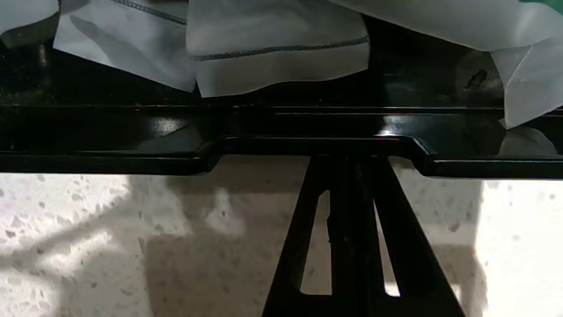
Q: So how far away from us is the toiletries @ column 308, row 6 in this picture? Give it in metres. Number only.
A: 0.107
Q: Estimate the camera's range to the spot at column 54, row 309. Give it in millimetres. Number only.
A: 176
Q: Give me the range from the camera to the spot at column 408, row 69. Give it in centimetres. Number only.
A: 13.2
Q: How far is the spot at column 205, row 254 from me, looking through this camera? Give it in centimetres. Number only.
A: 16.5
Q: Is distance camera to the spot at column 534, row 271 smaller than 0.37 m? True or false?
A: true
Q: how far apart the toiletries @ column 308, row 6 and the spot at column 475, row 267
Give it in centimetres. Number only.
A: 10.8
